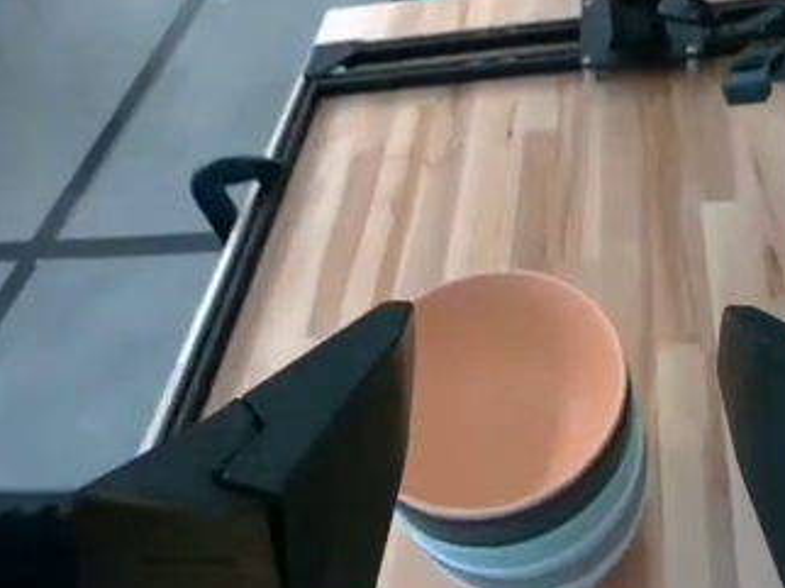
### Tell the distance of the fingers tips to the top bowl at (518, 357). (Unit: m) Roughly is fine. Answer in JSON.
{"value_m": 0.34}

